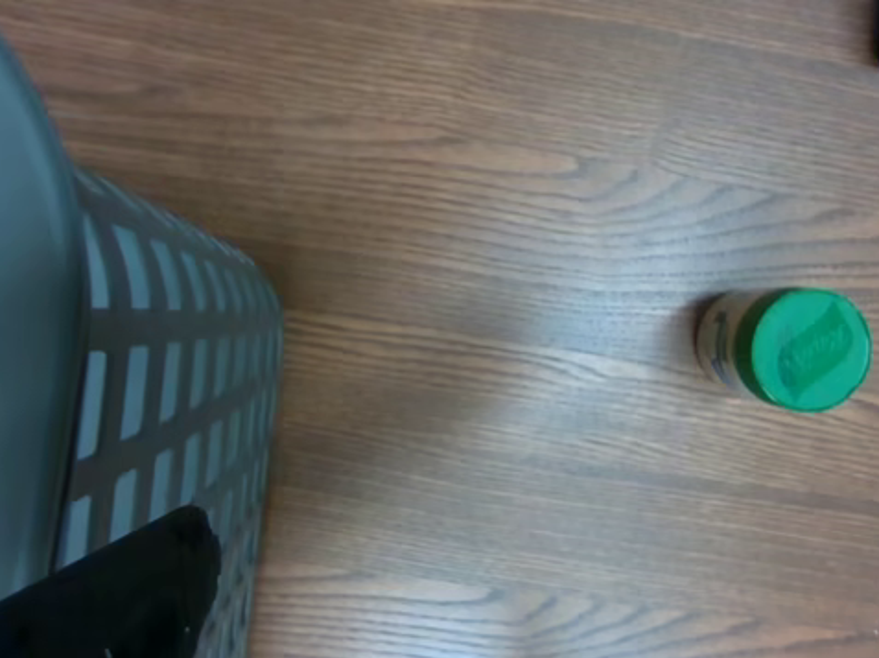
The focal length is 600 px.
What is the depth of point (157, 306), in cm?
17.7
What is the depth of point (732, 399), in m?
0.40
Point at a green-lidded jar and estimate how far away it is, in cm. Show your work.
Pixel: (784, 340)
Opposite edges: (784, 290), (784, 406)
Size in pixels = 406 - 290 = 116 px
Real size ~ 6.0 cm
Depth = focal length * real size / size in pixels = 600 * 6.0 / 116 = 31.0 cm
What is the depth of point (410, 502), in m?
0.39
